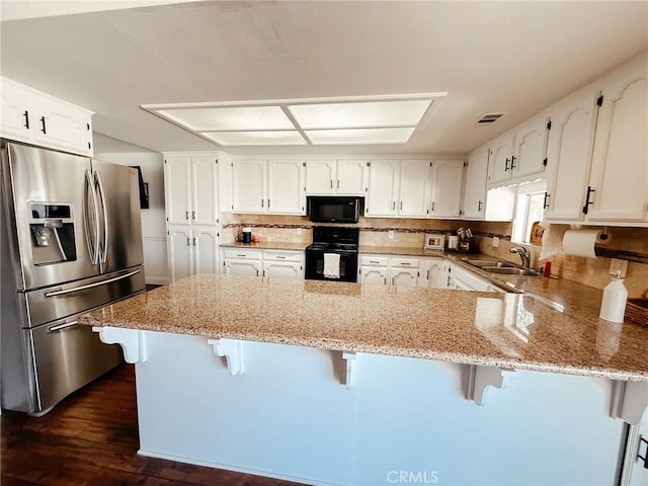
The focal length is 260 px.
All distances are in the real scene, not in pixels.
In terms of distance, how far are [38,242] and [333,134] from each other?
2438 millimetres

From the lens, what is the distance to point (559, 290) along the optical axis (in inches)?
66.3

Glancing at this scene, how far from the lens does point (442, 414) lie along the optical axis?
1132mm

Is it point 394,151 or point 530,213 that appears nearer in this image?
point 530,213

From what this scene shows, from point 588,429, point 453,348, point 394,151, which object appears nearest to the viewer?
point 453,348

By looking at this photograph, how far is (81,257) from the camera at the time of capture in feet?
5.97

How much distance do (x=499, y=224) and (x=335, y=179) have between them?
2081 mm

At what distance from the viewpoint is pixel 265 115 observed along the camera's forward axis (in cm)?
221

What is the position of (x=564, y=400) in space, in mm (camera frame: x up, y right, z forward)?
(-641, 979, 1054)

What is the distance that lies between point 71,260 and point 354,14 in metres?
2.24

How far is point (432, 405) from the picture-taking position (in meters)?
1.13

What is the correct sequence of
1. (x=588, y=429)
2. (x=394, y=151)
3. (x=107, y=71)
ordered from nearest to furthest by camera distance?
(x=588, y=429) < (x=107, y=71) < (x=394, y=151)

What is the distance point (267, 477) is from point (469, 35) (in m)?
2.30

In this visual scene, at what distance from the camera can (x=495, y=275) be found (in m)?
2.06

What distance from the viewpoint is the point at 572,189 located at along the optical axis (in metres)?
1.58

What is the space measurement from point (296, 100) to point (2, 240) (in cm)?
198

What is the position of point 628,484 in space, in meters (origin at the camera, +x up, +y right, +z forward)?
(-0.99, 1.24, 1.06)

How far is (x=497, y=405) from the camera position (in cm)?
109

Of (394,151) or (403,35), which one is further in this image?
(394,151)

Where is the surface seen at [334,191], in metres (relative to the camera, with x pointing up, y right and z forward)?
(0.72, 0.15, 3.64)

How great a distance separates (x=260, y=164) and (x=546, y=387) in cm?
370

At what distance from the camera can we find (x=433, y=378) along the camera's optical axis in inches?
44.1
